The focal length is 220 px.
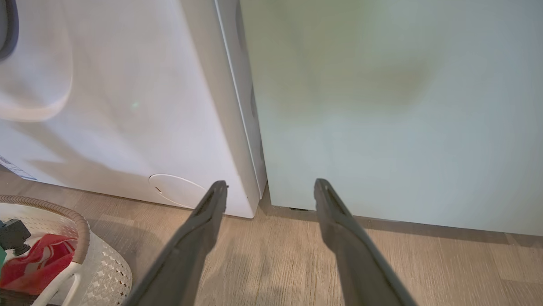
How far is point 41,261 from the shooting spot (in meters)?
0.285

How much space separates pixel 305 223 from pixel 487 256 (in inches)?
11.81

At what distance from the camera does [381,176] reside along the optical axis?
0.779 feet

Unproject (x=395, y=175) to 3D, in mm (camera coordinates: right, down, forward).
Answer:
(133, 25, 232)

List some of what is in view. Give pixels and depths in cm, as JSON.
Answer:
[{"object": "pale teal cabinet", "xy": [382, 102], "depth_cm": 16.6}, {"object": "washing machine", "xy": [118, 102], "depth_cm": 20.8}, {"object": "basket", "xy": [101, 266], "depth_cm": 27.2}]

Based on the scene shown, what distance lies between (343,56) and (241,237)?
0.343m

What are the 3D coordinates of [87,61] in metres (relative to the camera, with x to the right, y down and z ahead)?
(-0.157, -0.078, 0.175)

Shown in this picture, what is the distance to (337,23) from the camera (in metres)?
0.129

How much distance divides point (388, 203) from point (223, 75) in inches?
9.85

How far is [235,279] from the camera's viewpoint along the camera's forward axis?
343 mm

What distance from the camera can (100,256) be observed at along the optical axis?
10.72 inches

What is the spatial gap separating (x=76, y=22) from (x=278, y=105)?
0.164 meters

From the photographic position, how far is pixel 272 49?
0.148 m

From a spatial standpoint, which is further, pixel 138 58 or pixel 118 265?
pixel 118 265

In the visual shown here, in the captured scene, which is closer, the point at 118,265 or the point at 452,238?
the point at 118,265

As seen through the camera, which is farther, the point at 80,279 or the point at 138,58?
the point at 80,279

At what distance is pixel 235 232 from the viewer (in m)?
0.396

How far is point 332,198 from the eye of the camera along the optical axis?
0.293ft
